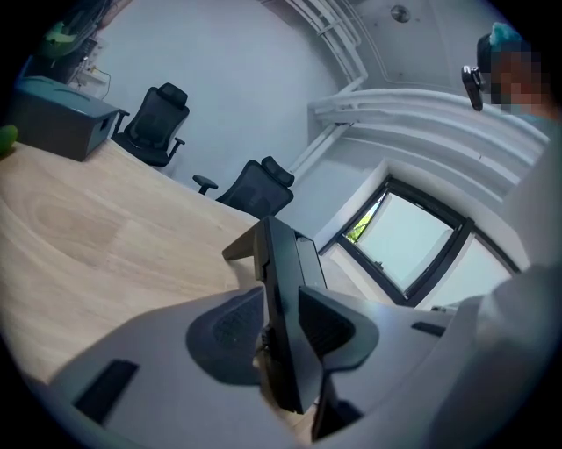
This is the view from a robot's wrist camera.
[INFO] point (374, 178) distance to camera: 1.05 m
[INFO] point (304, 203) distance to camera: 1.44 m
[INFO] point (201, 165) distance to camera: 1.34 m
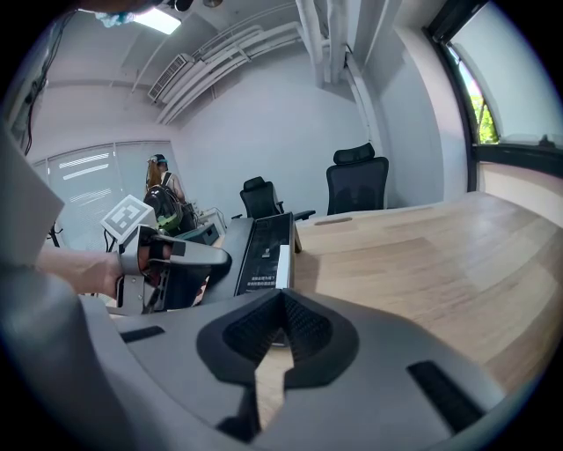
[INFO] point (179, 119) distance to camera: 1.84 m
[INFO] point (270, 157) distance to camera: 1.70 m
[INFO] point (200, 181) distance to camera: 2.13 m
